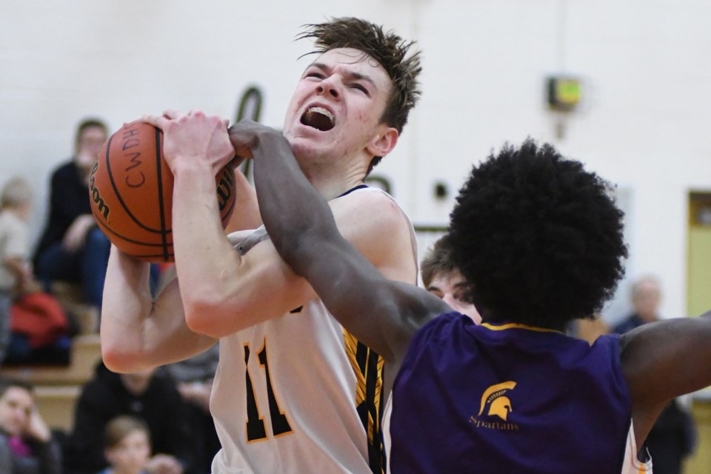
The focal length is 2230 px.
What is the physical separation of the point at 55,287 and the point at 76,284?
222 millimetres

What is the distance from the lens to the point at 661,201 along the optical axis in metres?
21.7

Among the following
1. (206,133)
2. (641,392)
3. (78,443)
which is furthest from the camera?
(78,443)

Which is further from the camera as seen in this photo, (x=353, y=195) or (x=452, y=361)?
(x=353, y=195)

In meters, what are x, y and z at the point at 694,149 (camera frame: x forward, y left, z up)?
(21.84, -3.32, 0.85)

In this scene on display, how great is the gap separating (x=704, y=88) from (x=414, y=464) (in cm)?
1775

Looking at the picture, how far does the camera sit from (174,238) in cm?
571

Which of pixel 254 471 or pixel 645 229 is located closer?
pixel 254 471

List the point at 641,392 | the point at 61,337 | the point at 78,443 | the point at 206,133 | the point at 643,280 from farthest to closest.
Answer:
the point at 643,280, the point at 61,337, the point at 78,443, the point at 206,133, the point at 641,392

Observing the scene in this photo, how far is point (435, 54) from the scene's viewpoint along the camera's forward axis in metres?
20.5

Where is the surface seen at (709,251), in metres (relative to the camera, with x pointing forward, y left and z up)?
(22.05, -3.50, -0.14)

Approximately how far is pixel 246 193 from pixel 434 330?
2588 mm

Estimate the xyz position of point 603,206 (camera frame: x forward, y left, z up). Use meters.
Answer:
(4.74, -0.53, 0.07)

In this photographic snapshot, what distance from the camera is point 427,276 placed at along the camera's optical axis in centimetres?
821

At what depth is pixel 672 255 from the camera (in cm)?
2164

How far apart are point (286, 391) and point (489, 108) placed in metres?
14.7

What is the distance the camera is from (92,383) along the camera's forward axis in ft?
45.9

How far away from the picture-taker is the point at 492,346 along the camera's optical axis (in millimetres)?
4605

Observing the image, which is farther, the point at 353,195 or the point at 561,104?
the point at 561,104

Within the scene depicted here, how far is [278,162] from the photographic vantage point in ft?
18.9

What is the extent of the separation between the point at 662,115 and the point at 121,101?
232 inches

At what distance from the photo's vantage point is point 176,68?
61.8 ft

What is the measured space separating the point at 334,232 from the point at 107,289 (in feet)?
4.40
